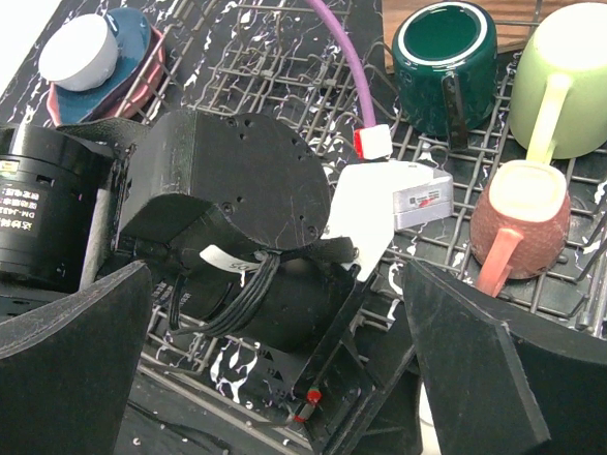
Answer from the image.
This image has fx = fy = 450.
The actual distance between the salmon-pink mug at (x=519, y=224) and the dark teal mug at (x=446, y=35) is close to 17 cm.
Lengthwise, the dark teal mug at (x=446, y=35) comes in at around 11 cm.
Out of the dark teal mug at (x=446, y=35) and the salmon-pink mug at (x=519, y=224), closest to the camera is the salmon-pink mug.
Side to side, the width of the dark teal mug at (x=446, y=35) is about 8 cm.
